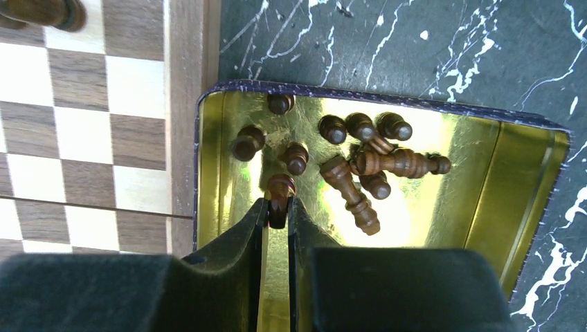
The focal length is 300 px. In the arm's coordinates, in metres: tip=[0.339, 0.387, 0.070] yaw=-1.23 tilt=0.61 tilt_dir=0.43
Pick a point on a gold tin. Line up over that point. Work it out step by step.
Gold tin: at (477, 173)
Where the gripper would land: (283, 185)
Offset right in the image ~ 0.122 m
Offset up in the image ~ 0.004 m
Image right, in the arm's axes = (cos(yaw), sin(yaw)) = (cos(-1.23), sin(-1.23)) = (0.334, -0.942)
Image up, in the arm's axes = (-sin(yaw), cos(yaw)) = (0.942, 0.334)
Move = offset right * image right + offset up * image up = 0.122 * (0.334, -0.942) + 0.004 * (0.942, 0.334) = (0.045, -0.114) m
Target = tip + move = (0.339, 0.387) + (0.045, -0.114) = (0.384, 0.273) m
Distance to move = sqrt(0.045**2 + (-0.114)**2) = 0.123 m
Lined up before the move (within 0.02 m)? 0.123 >= 0.02, so no
